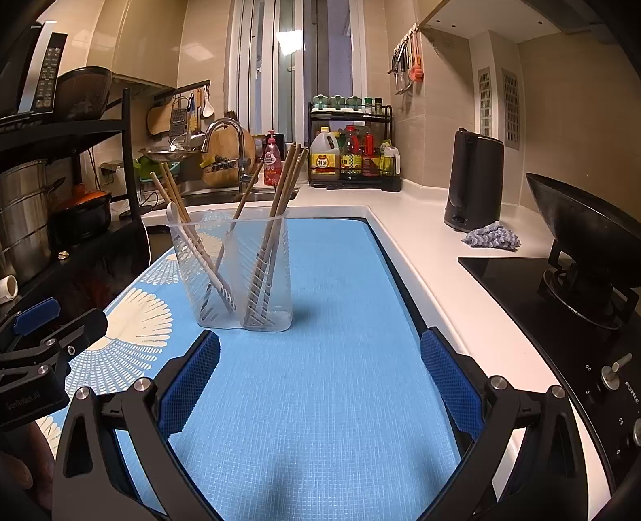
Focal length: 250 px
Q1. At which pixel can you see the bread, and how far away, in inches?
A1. I can't see the bread here.

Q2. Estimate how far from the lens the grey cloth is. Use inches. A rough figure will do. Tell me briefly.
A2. Looks like 17 in.

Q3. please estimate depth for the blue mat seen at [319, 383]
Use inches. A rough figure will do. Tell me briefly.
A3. About 9 in.

